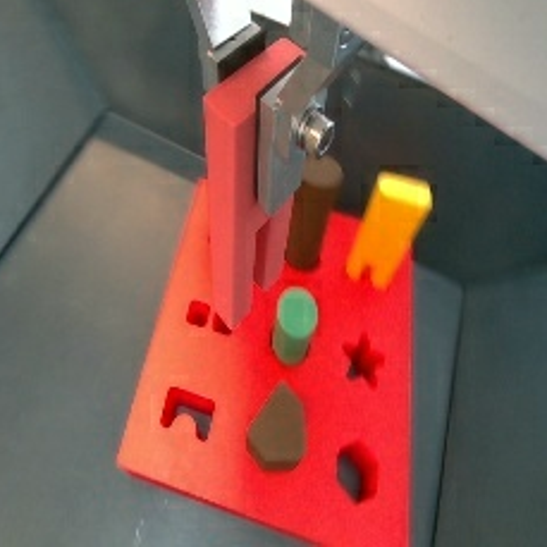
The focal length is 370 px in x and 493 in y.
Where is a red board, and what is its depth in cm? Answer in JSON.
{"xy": [359, 414], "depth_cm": 31.5}
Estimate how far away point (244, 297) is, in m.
0.187
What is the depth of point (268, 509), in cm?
28.6
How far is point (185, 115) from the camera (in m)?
0.474
